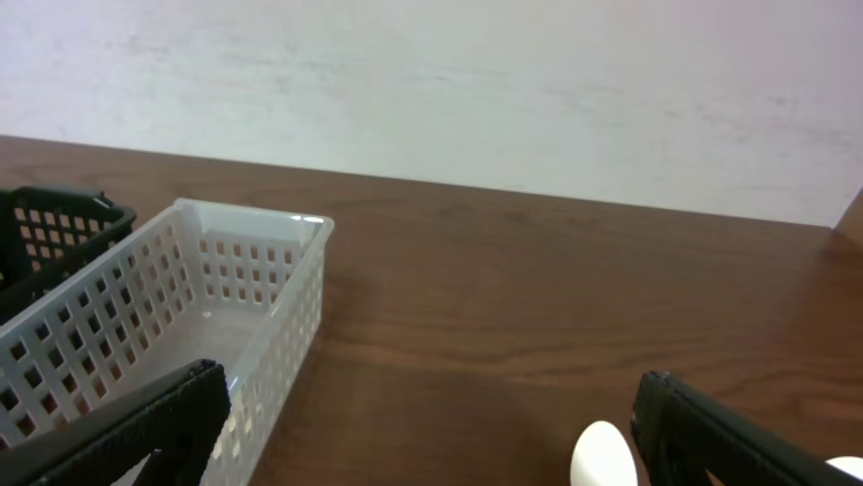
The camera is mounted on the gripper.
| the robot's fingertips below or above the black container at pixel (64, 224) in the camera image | below |
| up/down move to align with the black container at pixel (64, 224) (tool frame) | down 5.2 cm |
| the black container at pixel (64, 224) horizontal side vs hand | left |
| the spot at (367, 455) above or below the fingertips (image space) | below |
